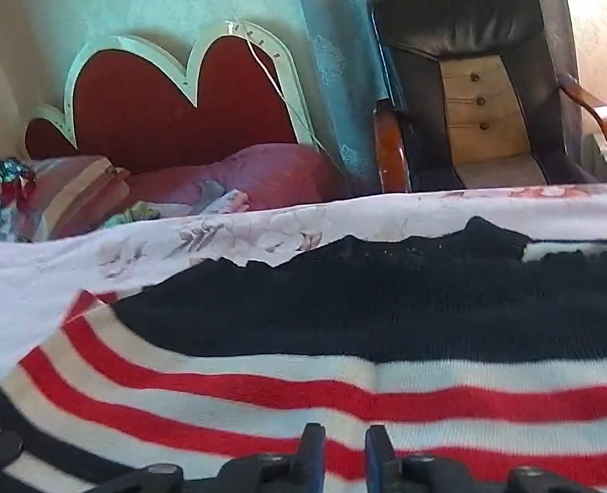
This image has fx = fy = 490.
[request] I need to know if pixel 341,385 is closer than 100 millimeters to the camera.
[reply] No.
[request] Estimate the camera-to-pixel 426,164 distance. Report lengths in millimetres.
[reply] The range from the camera to pixel 426,164 is 1219 millimeters.
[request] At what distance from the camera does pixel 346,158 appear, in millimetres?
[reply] Pixel 346,158 lies at roughly 1514 millimeters from the camera.
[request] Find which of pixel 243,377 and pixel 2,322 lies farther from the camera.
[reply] Between pixel 243,377 and pixel 2,322, the greater distance from the camera belongs to pixel 2,322.
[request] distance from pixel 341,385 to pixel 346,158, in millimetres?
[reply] In the real scene, pixel 341,385 and pixel 346,158 are separated by 1339 millimeters, point to point.
